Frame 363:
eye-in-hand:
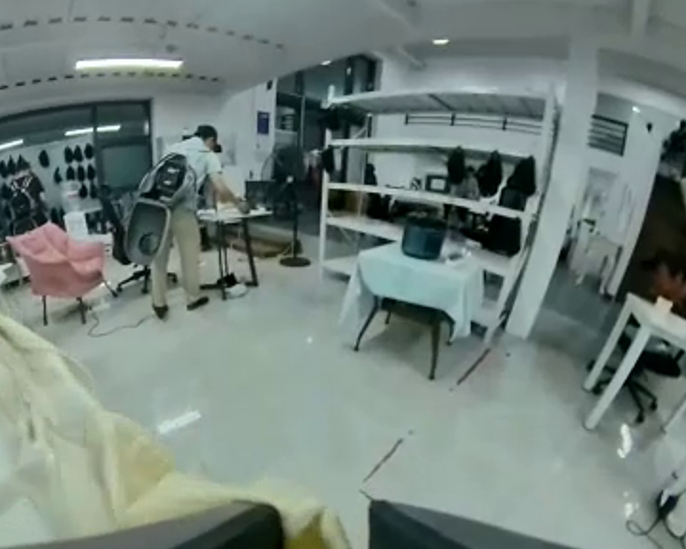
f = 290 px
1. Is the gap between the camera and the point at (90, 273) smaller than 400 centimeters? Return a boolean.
true
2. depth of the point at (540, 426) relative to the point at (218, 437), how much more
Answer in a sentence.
Relative to the point at (218, 437), the point at (540, 426) is further back by 20.0 centimeters.
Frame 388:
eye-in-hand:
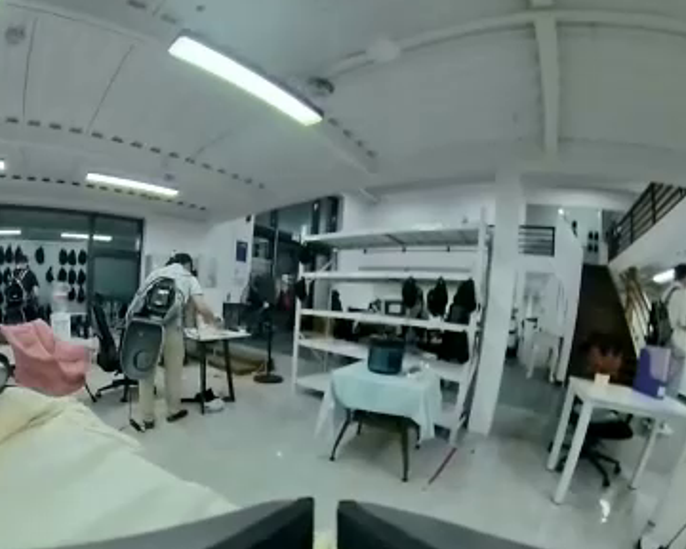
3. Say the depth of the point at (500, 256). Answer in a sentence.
The z-distance from the camera to the point at (500, 256) is 263.8 centimeters.
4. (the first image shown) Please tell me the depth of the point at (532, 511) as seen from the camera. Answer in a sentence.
Along the camera's viewing axis, the point at (532, 511) is 77.5 centimeters out.
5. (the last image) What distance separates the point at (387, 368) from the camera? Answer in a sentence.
The camera's distance to the point at (387, 368) comes out to 180.2 centimeters.
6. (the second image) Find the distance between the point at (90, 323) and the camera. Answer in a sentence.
The point at (90, 323) appears at a camera distance of 396.2 centimeters.
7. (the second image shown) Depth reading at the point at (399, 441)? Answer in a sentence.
The point at (399, 441) sits 207.1 centimeters from the camera.
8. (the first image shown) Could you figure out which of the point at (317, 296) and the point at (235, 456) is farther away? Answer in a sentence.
Of the point at (317, 296) and the point at (235, 456), the more remote from the camera is the point at (317, 296).
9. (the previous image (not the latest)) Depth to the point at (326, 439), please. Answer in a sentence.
The camera depth at the point at (326, 439) is 112.0 centimeters.
